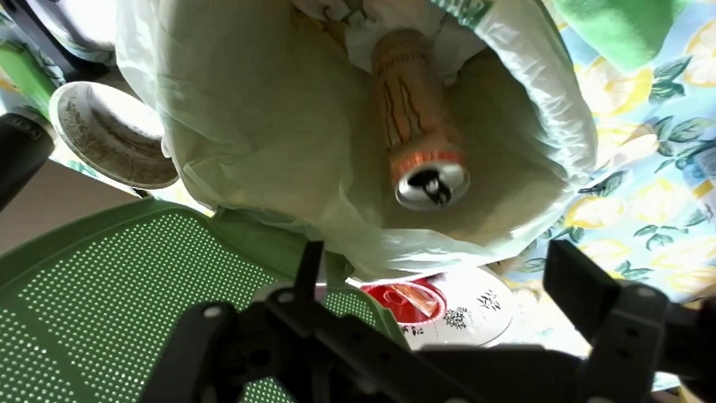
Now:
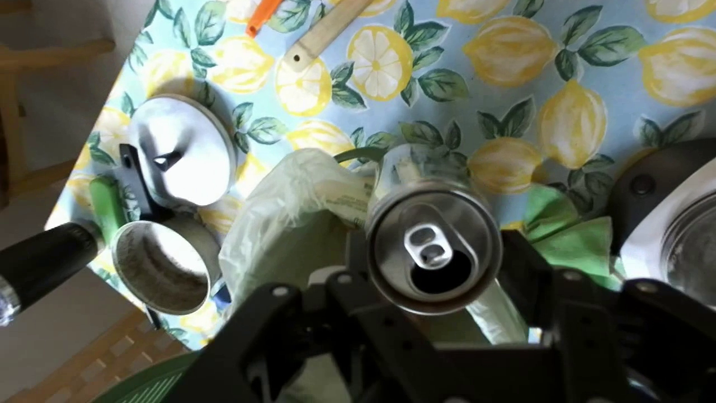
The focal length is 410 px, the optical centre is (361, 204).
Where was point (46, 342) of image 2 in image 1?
hidden
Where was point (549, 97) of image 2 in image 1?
out of view
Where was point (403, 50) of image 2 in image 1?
out of view
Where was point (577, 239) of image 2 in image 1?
out of view
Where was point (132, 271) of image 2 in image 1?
[96, 152]
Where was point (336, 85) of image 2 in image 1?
out of view
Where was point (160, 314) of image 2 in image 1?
[153, 194]
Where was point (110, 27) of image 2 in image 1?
out of view
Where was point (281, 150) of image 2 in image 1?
out of view
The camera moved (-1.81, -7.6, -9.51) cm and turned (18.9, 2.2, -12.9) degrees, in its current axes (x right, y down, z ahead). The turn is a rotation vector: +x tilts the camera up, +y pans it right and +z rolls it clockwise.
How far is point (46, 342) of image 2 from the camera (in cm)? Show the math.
Same point in image 1: hidden, so can't triangulate
Depth by eye ~ 126.2 cm
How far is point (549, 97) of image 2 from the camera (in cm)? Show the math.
Same point in image 1: out of view, so can't triangulate
Depth by eye ~ 43.2 cm
